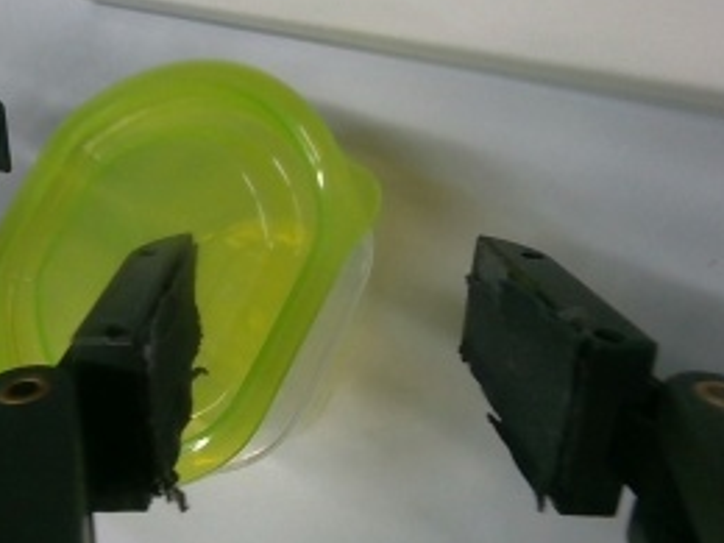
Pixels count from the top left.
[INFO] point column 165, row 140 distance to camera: 0.153 m
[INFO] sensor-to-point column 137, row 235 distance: 0.153 m
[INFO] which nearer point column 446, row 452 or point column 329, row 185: point column 329, row 185
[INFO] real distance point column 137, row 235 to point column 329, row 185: 0.070 m
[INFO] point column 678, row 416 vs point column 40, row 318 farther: point column 40, row 318
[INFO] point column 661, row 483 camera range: 0.071 m
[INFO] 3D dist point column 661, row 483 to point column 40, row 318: 0.141 m
